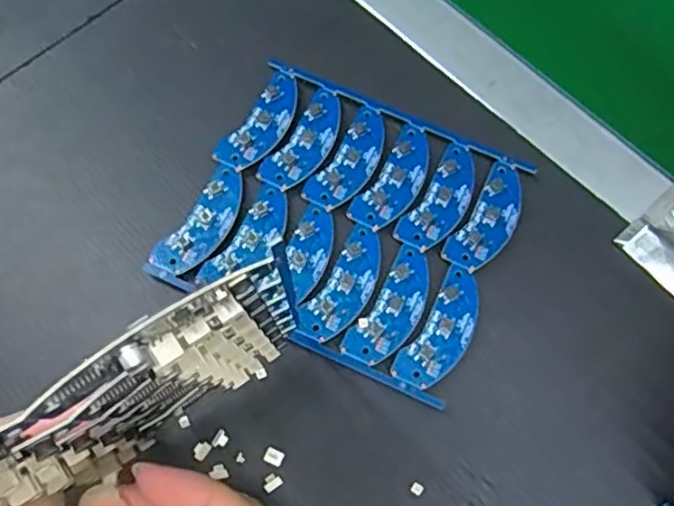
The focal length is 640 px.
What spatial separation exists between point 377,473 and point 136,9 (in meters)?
0.296

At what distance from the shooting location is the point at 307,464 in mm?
291

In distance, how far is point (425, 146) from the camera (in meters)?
0.344

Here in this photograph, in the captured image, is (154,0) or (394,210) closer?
(394,210)

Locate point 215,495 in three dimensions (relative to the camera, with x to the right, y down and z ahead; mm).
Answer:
(-38, 75, 197)

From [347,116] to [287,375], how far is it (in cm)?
14.4

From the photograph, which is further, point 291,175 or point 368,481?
point 291,175

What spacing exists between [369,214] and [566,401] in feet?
0.435

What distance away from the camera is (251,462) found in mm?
290

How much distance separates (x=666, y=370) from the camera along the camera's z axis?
0.311m

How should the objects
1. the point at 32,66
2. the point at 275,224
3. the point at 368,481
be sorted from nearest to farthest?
the point at 368,481, the point at 275,224, the point at 32,66

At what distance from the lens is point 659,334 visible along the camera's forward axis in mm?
317

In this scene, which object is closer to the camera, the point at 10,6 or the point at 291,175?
the point at 291,175

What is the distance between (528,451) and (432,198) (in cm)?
13.2

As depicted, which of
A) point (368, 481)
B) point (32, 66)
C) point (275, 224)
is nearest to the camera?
point (368, 481)

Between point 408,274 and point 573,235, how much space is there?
0.091 metres

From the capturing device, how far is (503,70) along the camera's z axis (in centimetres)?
37.6

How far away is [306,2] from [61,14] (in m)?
0.144

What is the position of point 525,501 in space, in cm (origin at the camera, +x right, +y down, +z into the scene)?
(8.6, 11.3, 29.0)

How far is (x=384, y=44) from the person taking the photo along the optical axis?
0.377m

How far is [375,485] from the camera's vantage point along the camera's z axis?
0.289 metres

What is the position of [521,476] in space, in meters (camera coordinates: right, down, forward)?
(0.085, 0.103, 0.293)

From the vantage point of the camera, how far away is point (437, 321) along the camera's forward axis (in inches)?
12.13
